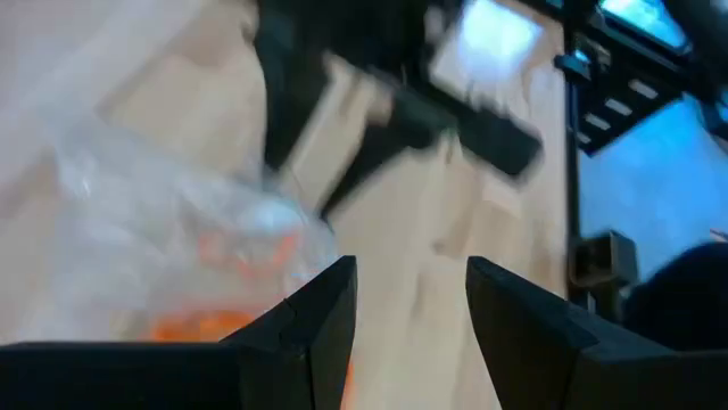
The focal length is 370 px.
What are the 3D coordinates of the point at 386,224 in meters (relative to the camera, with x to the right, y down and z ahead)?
(0.015, 0.014, 0.305)

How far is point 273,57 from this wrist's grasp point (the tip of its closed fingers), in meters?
0.126

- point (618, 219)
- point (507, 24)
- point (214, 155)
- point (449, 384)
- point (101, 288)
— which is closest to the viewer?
point (101, 288)

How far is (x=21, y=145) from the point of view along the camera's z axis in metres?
0.243

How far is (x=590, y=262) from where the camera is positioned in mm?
314

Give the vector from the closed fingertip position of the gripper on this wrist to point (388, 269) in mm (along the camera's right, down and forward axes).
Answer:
(6, 28, 177)

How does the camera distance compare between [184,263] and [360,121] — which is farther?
[360,121]

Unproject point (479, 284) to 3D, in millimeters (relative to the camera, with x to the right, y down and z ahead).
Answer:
(28, 19, 92)

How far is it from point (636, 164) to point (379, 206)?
1.895 metres

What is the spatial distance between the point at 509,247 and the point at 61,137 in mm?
362

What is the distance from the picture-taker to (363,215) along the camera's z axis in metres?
0.302

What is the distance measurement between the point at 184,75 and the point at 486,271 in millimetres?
313

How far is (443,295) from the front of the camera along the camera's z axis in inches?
11.47

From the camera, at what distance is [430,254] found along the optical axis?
1.001ft

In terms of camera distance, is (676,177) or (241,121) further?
(676,177)

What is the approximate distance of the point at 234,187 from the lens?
278 millimetres

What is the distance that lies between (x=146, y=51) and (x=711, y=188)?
2424mm

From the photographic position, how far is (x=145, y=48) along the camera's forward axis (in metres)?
0.310

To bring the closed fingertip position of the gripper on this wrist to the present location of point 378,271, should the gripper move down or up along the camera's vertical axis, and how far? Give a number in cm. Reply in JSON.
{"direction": "down", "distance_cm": 2.9}

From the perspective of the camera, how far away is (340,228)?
0.290 meters

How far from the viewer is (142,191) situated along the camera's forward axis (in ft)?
0.834

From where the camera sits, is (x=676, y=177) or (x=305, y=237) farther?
(x=676, y=177)

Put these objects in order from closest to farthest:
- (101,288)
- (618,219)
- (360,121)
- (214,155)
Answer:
(101,288)
(214,155)
(360,121)
(618,219)

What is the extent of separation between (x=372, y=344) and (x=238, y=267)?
107 millimetres

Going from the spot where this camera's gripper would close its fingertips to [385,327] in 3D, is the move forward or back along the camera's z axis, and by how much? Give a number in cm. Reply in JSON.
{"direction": "forward", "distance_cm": 15.5}

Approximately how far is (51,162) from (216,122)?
0.111 m

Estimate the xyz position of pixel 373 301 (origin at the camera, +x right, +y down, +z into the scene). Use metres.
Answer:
(0.004, 0.068, 0.270)
